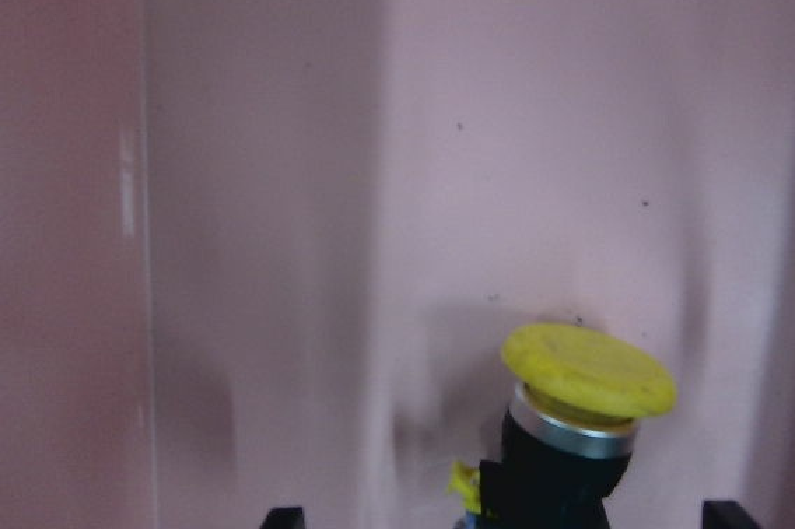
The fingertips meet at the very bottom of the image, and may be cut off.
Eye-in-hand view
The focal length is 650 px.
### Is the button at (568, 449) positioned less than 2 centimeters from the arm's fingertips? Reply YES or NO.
NO

